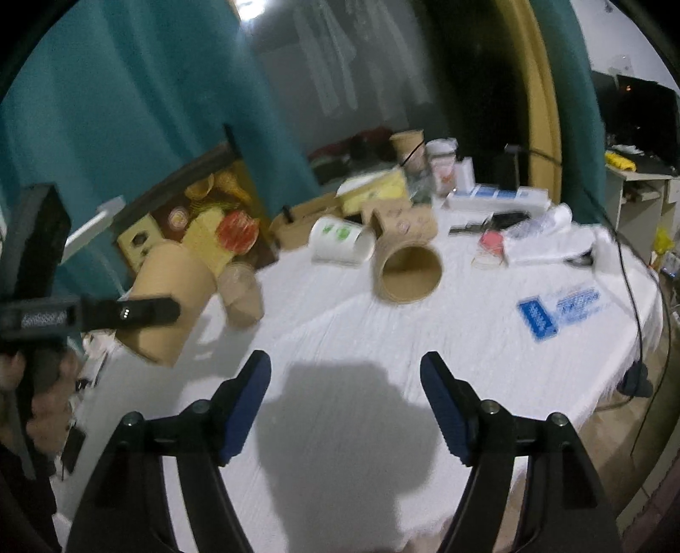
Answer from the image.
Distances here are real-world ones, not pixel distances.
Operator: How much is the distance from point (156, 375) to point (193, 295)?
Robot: ~31.6 centimetres.
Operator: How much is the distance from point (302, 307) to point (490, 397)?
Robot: ~27.1 centimetres.
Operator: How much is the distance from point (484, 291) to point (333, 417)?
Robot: ~21.6 centimetres.
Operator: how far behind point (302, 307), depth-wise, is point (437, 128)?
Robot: ~65.0 centimetres.
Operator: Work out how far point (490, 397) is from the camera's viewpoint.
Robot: ~18.0 centimetres.
